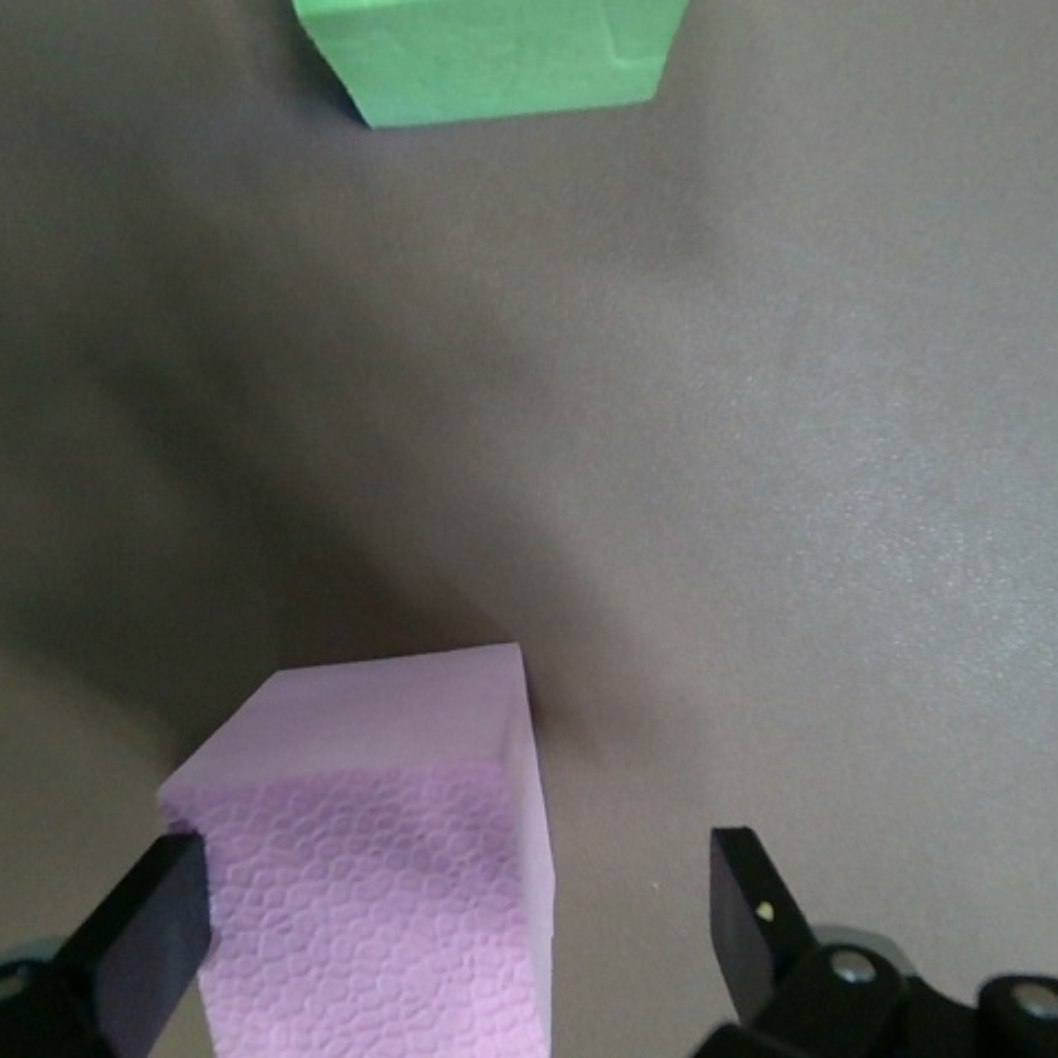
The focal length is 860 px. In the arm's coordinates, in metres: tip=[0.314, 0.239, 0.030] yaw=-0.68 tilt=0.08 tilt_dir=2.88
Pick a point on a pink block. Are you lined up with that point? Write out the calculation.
Pink block: at (371, 860)
Going straight down, the gripper lands at: (462, 842)
Gap right in the picture ≈ -0.011 m
Gap up in the picture ≈ 0.010 m (measured parallel to the ground, though from here the point appears below the landing spot)
Picture right, in the arm's axes = (cos(yaw), sin(yaw)) = (cos(-0.68), sin(-0.68)) = (0.778, -0.629)
Picture up, in the arm's axes = (-sin(yaw), cos(yaw)) = (0.629, 0.778)
Move = gap right × picture right + gap up × picture up = -0.011 × (0.778, -0.629) + 0.010 × (0.629, 0.778) = (-0.002, 0.015) m
Goal = tip + move = (0.314, 0.239) + (-0.002, 0.015) = (0.312, 0.254) m
Distance to move = √((-0.002)² + 0.015²) = 0.015 m
Lined up (within 0.02 m)? 0.015 < 0.02, so yes
